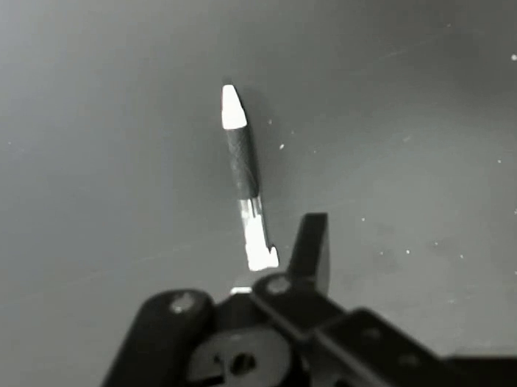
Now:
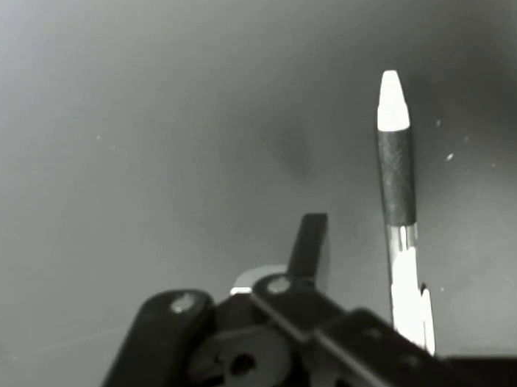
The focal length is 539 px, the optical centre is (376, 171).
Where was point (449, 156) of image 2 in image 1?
[279, 145]
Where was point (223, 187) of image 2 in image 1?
[109, 177]
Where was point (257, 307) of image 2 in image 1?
on the gripper
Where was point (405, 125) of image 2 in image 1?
[242, 124]
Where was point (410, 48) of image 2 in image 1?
[241, 68]
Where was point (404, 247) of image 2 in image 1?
[253, 214]
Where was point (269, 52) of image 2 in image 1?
[136, 74]
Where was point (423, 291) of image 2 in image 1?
[271, 249]
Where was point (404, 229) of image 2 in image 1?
[250, 201]
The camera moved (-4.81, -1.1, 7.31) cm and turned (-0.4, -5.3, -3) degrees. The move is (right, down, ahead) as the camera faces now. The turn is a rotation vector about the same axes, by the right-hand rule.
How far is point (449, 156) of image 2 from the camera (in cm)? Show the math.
Match in image 1: (279, 145)
Lens distortion: small
Without the rotation = (279, 145) rotated by (0.4, 5.3, 3) degrees = (331, 138)
Parallax in x = 331 - 449 = -118 px
Pixels from centre = 331 - 376 = -45 px
Depth = (focal length × move right - pixels from centre × move ahead) / parallax = (539 × (-4.81) - (-45) × 7.31) / (-118) = (-2592.59 - (-328.95)) / (-118) = -2263.64 / (-118) = 19.2 cm
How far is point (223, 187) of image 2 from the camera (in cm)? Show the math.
Match in image 1: (109, 177)
Lens distortion: small
Without the rotation = (109, 177) rotated by (0.4, 5.3, 3) degrees = (169, 161)
Parallax in x = 169 - 223 = -54 px
Pixels from centre = 169 - 376 = -207 px
Depth = (focal length × move right - pixels from centre × move ahead) / parallax = (539 × (-4.81) - (-207) × 7.31) / (-54) = (-2592.59 - (-1513.17)) / (-54) = -1079.42 / (-54) = 20.0 cm
